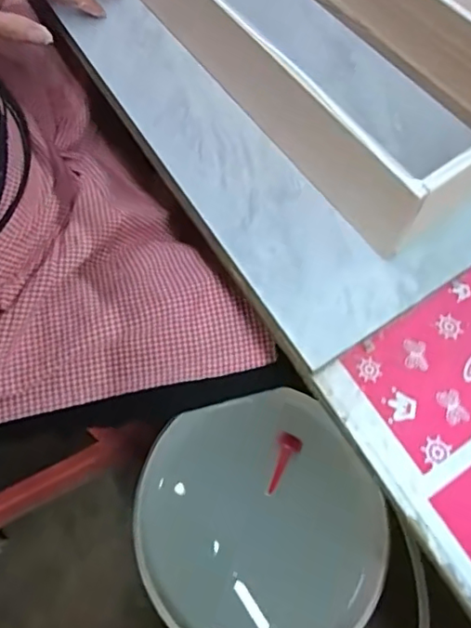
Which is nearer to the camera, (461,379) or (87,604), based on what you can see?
(461,379)

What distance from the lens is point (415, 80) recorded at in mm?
416

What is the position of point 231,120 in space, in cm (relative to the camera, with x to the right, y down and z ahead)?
(-0.3, -15.3, 40.4)

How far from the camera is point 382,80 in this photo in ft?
1.351

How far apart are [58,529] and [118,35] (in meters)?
0.790

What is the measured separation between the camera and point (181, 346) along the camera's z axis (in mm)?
441

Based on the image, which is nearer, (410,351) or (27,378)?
(410,351)

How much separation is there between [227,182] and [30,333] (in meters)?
0.181

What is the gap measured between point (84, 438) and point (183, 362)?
534mm

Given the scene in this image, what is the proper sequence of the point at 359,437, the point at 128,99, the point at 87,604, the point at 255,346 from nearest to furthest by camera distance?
the point at 359,437 < the point at 128,99 < the point at 255,346 < the point at 87,604

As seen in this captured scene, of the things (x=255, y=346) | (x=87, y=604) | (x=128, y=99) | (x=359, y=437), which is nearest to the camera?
(x=359, y=437)

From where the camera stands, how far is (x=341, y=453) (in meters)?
0.671

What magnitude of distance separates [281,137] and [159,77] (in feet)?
0.390

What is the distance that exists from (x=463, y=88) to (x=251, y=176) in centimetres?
17.3

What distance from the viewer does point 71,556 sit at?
93.8cm

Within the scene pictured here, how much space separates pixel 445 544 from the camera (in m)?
0.312

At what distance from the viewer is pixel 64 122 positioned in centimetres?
60.5

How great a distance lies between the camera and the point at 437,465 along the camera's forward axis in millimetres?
326

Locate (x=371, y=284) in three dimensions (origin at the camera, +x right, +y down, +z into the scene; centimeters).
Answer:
(8.6, -2.2, 35.3)

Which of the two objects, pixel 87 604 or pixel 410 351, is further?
pixel 87 604

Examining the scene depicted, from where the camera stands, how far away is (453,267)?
0.358 meters

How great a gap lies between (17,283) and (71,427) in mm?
556

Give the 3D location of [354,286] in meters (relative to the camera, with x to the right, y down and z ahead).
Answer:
(0.075, -0.021, 0.354)
